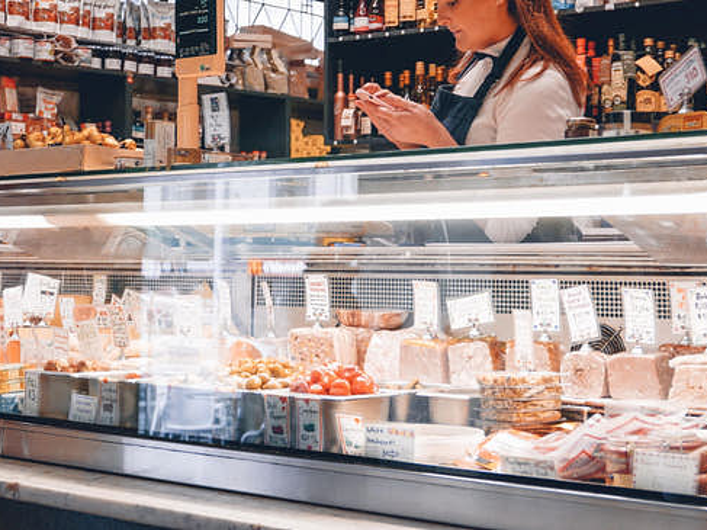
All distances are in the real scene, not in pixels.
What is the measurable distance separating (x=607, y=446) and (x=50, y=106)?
4.79 metres

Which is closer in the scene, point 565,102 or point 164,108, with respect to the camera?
point 565,102

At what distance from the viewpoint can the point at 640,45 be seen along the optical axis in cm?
428

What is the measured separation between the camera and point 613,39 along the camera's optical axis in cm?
424

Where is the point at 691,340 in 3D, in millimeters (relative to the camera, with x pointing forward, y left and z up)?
(1980, -741, -165)

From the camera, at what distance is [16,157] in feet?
7.98

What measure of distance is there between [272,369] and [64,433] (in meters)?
0.50

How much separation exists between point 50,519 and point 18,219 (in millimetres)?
825

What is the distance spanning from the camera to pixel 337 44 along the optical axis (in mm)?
5109

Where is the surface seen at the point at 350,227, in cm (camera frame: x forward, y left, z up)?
(200, 1, 8)

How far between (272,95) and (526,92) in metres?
4.28

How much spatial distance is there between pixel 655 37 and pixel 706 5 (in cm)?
29

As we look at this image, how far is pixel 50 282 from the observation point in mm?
2625

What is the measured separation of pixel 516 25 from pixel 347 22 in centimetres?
269

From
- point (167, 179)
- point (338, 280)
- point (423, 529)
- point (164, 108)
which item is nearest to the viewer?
point (423, 529)

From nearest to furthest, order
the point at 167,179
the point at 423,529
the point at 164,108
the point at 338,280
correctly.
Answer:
the point at 423,529, the point at 167,179, the point at 338,280, the point at 164,108

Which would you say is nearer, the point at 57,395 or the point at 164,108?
the point at 57,395

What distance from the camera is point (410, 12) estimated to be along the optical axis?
15.6 ft

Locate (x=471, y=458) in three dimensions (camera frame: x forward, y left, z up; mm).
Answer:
(1680, -219, -360)

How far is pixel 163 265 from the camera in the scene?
224 cm

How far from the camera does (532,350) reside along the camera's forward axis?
210cm

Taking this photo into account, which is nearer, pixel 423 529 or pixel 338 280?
pixel 423 529

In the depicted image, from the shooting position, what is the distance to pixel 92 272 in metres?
2.52
